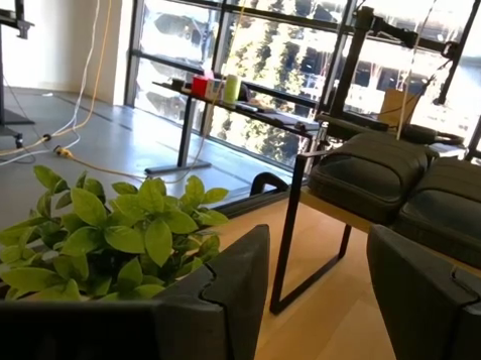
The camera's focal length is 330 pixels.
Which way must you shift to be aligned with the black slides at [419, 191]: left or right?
Looks like right.

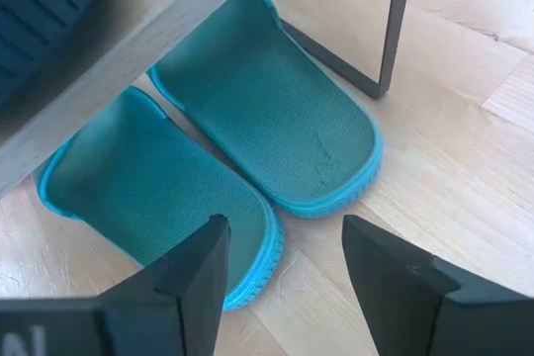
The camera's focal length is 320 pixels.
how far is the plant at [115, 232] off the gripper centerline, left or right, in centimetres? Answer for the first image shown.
11.4cm left, approximately.

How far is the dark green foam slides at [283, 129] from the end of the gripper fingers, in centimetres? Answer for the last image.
It measures 11.3cm.

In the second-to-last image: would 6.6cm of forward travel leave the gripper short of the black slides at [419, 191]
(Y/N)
Y

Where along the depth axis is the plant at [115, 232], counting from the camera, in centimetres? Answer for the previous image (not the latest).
About 19.1cm from the camera.

